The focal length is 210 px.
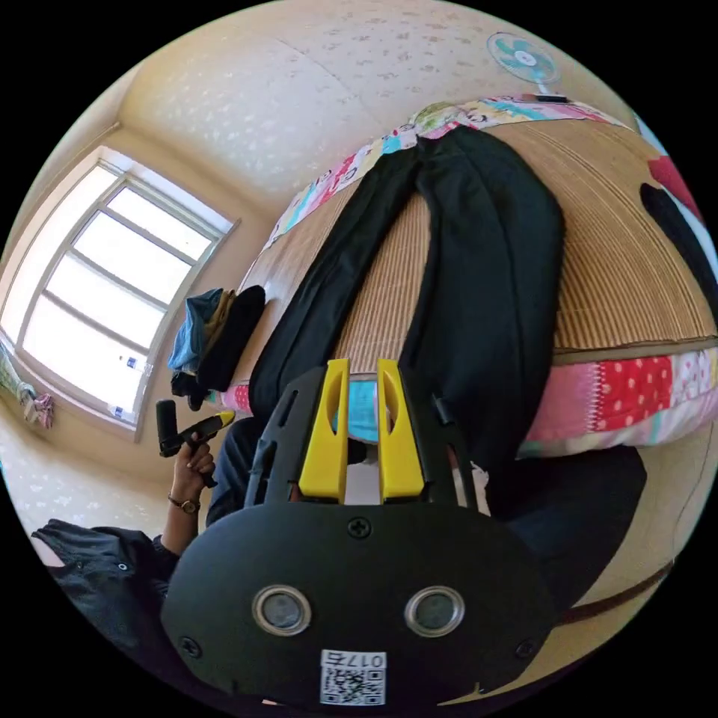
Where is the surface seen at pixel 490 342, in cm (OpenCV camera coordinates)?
(12.4, -2.2, 17.7)

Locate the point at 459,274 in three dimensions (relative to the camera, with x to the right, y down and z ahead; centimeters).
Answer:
(12.4, -11.4, 23.0)

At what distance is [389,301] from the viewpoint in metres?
0.30

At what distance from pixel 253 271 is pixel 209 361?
2.384ft

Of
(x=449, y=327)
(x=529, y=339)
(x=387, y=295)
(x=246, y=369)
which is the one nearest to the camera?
(x=529, y=339)

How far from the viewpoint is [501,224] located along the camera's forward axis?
0.688ft

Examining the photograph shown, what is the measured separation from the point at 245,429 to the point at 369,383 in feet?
1.47

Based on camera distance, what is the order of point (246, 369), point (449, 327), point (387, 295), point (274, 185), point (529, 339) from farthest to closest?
1. point (274, 185)
2. point (246, 369)
3. point (387, 295)
4. point (449, 327)
5. point (529, 339)

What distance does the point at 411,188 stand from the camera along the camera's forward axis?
0.39 m

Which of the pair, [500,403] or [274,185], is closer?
[500,403]

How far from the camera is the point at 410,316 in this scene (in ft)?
0.86

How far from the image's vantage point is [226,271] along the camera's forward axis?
1441 millimetres

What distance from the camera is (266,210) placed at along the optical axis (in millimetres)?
1585

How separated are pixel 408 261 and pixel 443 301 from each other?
0.12 m

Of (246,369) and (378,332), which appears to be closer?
(378,332)

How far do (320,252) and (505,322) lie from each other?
0.48 meters

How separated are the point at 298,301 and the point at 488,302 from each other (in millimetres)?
383

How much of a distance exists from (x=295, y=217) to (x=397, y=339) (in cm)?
121.7

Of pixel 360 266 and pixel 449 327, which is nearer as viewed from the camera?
pixel 449 327

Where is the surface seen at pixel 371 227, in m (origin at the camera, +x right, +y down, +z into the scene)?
(0.024, -0.297, 0.393)

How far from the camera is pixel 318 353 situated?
12.62 inches

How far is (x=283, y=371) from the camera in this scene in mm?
363

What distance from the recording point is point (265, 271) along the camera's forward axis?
34.21 inches
